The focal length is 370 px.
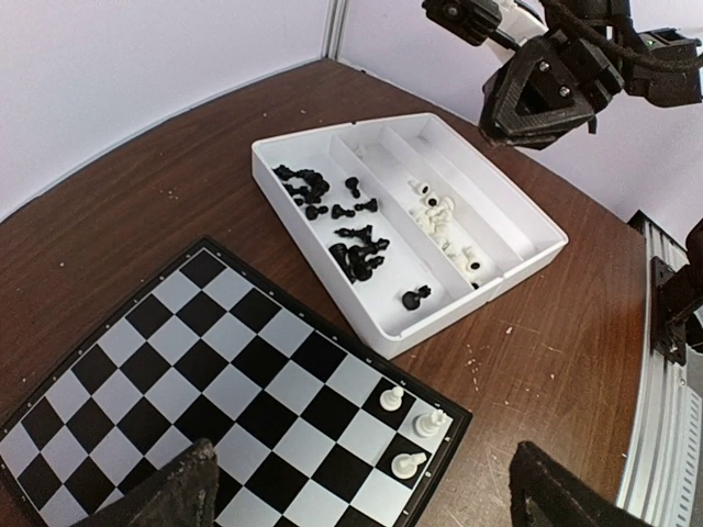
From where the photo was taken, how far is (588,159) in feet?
1.837

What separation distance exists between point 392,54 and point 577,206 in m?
0.461

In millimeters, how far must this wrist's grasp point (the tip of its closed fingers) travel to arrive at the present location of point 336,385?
173

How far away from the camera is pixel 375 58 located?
680 millimetres

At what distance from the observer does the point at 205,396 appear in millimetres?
236

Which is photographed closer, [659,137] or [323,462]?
[323,462]

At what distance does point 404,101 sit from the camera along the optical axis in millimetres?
597

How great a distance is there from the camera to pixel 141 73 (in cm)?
39.3

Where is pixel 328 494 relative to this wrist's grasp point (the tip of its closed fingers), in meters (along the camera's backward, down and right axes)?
(-0.120, 0.092, -0.022)

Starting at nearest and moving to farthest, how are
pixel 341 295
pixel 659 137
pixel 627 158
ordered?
pixel 341 295 < pixel 659 137 < pixel 627 158

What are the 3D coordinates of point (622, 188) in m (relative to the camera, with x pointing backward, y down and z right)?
(-0.552, -0.158, 0.481)

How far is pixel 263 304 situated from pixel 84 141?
1.186 ft

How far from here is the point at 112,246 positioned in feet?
1.022

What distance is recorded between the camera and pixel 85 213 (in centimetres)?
32.8

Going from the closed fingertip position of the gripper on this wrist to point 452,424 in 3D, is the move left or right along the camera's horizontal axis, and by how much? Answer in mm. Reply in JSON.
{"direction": "right", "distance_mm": 68}

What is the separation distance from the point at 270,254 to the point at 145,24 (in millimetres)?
364

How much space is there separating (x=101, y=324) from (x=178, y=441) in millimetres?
119

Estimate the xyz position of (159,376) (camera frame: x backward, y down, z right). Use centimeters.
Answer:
(-23.7, 7.5, -14.8)

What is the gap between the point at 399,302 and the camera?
0.331 m

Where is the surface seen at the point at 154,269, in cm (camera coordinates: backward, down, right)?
(-30.7, -0.4, -19.2)

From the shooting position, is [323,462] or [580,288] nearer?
[323,462]

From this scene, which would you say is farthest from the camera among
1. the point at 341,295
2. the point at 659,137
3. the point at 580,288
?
the point at 659,137

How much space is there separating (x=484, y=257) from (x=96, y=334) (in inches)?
15.05

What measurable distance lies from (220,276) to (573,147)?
611 millimetres

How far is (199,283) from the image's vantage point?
0.954ft

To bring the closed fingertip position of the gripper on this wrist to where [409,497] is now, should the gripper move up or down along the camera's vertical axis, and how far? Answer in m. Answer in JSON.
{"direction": "down", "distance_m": 0.100}

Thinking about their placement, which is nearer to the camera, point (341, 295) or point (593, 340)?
point (341, 295)
